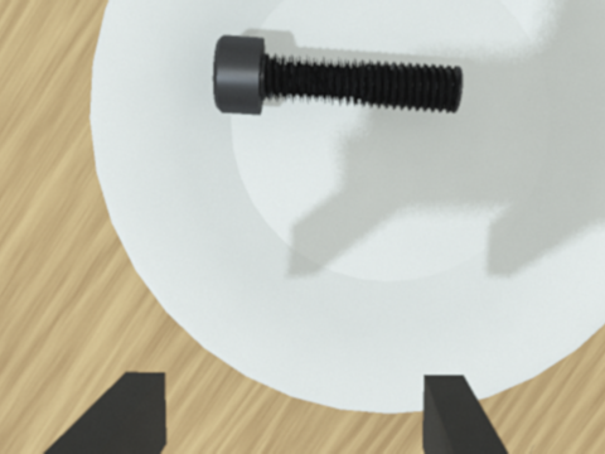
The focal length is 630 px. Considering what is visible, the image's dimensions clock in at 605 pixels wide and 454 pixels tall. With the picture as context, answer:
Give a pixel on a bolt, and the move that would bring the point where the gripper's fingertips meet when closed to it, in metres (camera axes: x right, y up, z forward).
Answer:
(362,83), offset (0.021, 0.087, 0.057)

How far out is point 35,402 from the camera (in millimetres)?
242

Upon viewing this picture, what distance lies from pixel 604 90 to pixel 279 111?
113 mm

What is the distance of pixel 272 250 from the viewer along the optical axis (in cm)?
22.7

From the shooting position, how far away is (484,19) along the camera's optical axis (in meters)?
0.22

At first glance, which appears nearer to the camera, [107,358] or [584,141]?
[584,141]

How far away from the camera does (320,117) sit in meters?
0.22

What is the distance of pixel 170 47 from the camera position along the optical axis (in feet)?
0.69

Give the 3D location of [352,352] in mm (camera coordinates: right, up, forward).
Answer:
(18, -44, 223)

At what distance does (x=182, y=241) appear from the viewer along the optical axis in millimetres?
218

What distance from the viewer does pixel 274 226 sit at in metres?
0.23

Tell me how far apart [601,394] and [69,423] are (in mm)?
203

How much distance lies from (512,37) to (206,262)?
13.2 centimetres

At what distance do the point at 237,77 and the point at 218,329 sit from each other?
0.277 ft

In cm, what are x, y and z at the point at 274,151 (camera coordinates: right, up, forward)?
(-1.0, 2.7, 22.5)

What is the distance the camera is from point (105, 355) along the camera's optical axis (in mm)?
240

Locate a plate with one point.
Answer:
(397, 201)
